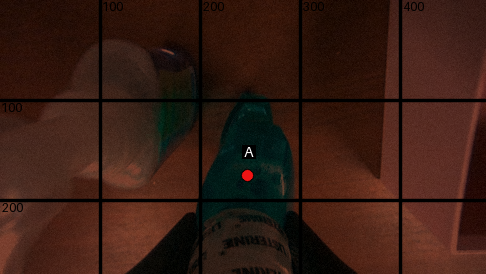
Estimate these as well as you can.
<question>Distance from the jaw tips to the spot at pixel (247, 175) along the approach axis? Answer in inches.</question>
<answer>0.4 in.</answer>
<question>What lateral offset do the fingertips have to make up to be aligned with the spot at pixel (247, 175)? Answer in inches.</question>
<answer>Right 0.1 in.</answer>
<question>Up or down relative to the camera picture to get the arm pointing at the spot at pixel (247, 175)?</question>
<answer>Up.</answer>
